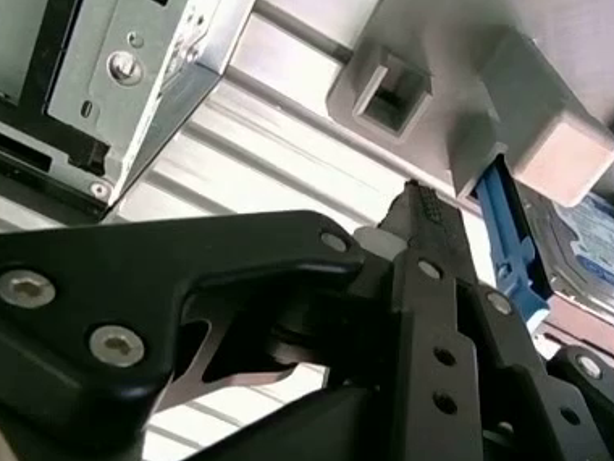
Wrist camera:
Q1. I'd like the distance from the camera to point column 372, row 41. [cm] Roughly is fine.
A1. roughly 34 cm

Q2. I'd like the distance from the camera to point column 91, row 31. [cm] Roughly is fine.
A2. roughly 18 cm

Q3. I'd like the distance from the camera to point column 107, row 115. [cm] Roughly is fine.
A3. roughly 19 cm

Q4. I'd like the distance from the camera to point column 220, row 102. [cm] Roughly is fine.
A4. roughly 37 cm

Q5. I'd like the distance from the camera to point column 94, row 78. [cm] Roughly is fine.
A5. roughly 19 cm

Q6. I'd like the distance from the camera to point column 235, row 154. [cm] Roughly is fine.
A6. roughly 38 cm

